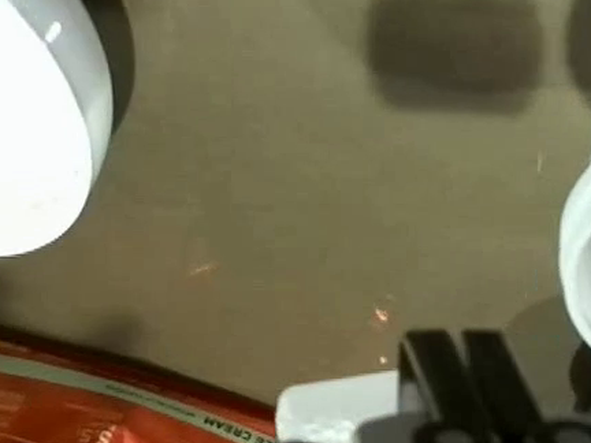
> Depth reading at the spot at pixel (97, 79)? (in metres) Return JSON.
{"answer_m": 0.381}
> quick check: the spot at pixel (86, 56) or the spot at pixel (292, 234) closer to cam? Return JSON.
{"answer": "spot at pixel (86, 56)"}
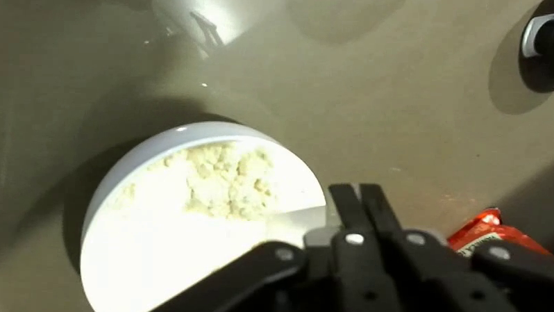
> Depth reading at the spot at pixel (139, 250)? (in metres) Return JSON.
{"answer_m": 0.310}
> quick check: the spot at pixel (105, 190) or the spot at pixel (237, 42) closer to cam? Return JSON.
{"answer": "spot at pixel (105, 190)"}
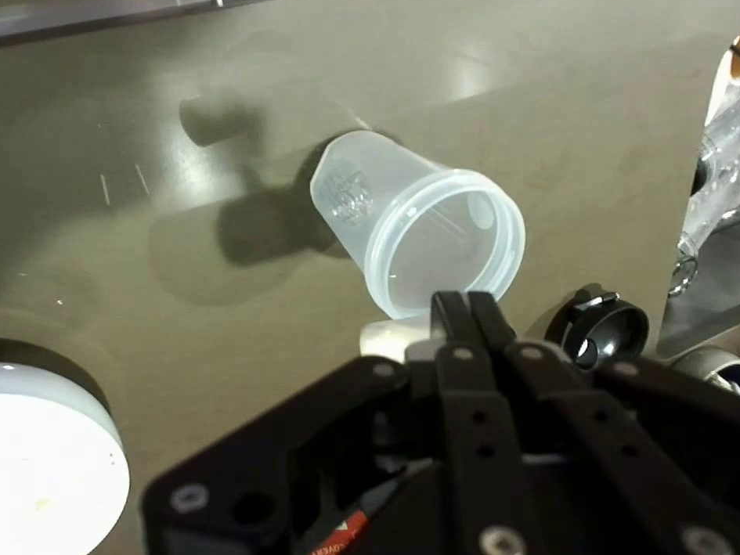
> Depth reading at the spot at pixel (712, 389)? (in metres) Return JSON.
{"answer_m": 0.114}
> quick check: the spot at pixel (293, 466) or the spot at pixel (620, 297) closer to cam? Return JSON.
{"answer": "spot at pixel (293, 466)"}
